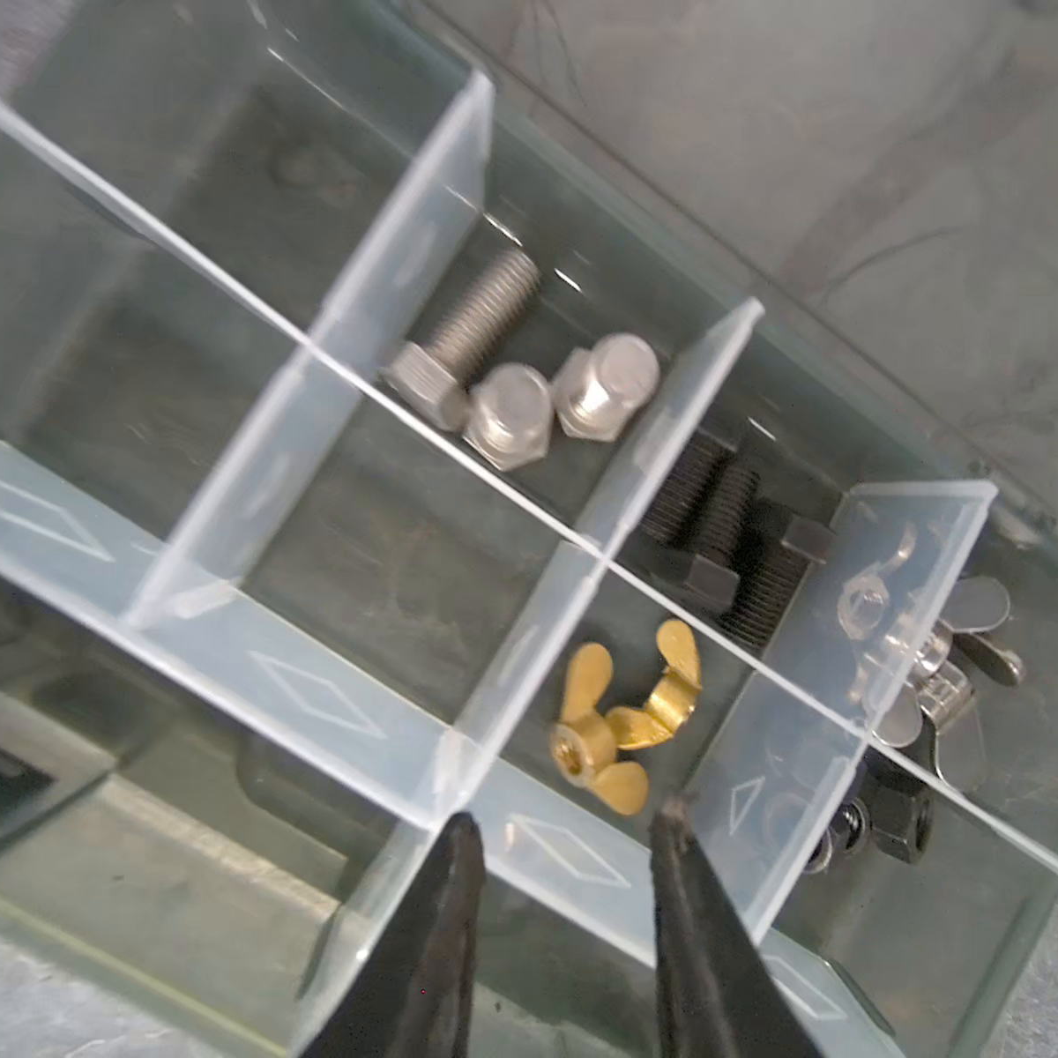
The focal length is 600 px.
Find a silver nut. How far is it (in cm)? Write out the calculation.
Location: (507, 431)
Edges: (470, 411), (550, 423)
Apparent size = sqrt((550 - 470)^2 + (423 - 411)^2) = 81 px
Physical size: about 1.8 cm
Depth = focal length * physical size / apparent size = 600 * 1.8 / 81 = 13.3 cm
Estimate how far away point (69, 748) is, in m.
0.161
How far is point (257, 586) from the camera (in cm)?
16.7
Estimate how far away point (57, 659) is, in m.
0.162
